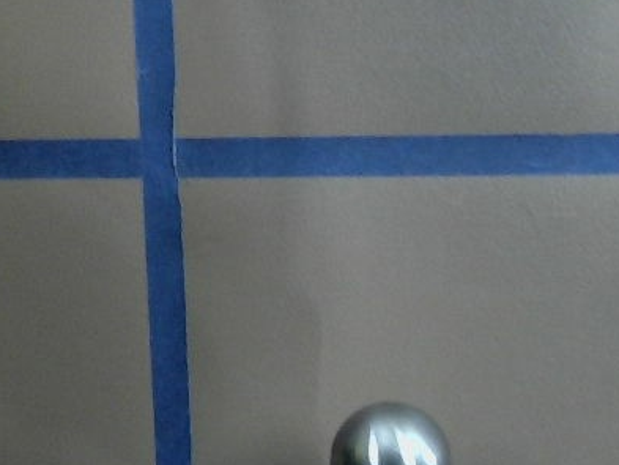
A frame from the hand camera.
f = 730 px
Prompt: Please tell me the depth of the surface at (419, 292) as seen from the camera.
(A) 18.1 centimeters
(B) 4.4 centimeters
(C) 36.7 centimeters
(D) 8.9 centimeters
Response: (A) 18.1 centimeters

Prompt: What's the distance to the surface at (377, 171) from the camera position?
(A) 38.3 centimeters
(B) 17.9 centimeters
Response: (B) 17.9 centimeters

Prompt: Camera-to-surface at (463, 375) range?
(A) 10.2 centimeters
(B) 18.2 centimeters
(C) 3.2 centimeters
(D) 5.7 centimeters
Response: (B) 18.2 centimeters

